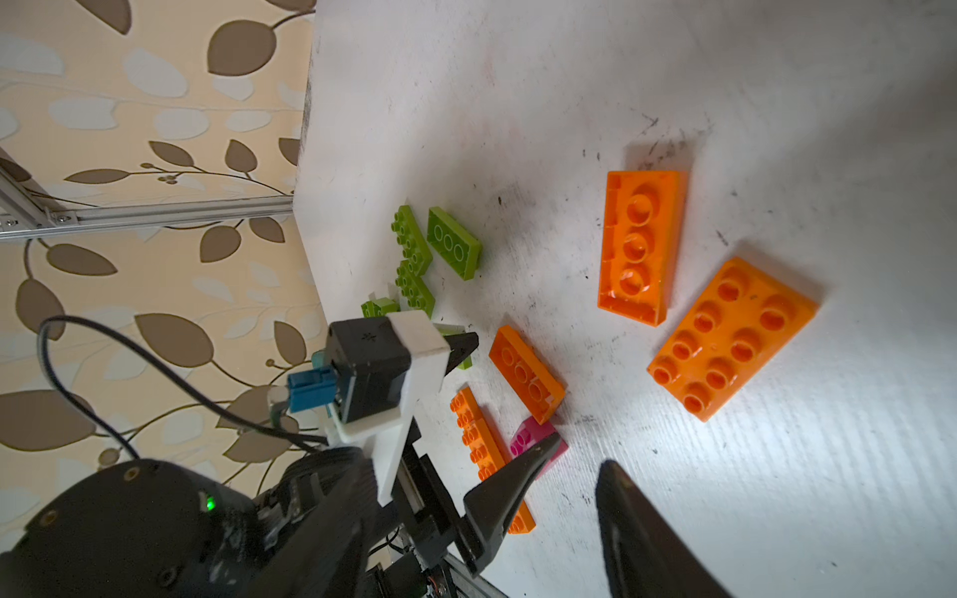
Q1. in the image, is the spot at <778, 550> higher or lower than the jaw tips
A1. lower

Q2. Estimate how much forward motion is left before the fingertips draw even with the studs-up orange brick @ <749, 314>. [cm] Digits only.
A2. 4.8

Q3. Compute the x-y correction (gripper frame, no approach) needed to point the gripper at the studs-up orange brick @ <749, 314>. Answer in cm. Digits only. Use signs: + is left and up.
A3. -9.9, 2.4

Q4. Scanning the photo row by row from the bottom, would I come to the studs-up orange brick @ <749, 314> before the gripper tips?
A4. no

